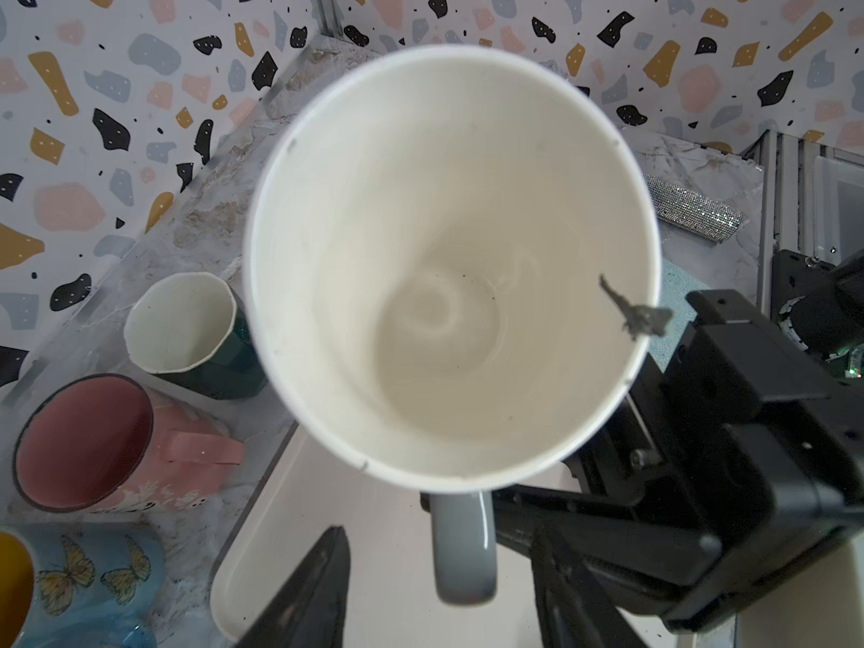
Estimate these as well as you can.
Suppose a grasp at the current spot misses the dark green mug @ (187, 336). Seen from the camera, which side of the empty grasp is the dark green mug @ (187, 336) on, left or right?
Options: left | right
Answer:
left
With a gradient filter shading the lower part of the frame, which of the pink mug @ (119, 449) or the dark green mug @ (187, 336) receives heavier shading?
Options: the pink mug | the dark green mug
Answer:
the pink mug
